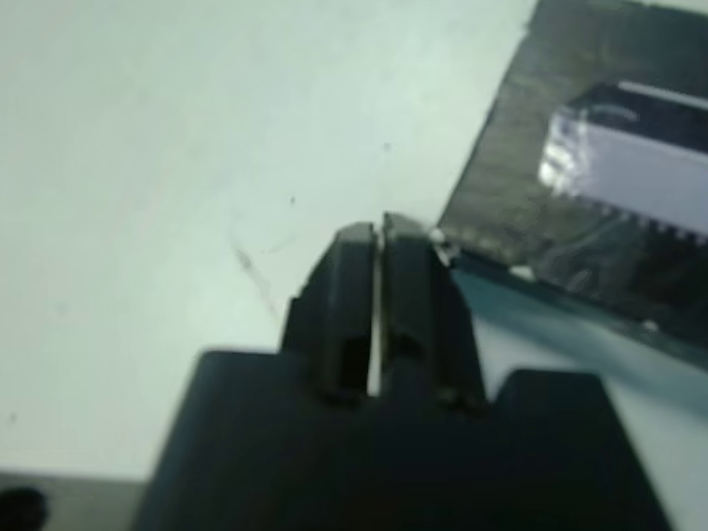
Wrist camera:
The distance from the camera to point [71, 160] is 160 millimeters.
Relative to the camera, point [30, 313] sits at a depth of 155 millimeters.
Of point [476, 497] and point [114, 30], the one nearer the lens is point [476, 497].
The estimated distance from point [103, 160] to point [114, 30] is 47 millimeters.
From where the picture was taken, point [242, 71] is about 141 millimeters away.
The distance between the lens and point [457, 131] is 115 millimeters.
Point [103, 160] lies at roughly 155 millimeters from the camera.
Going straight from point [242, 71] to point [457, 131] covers 69 millimeters.
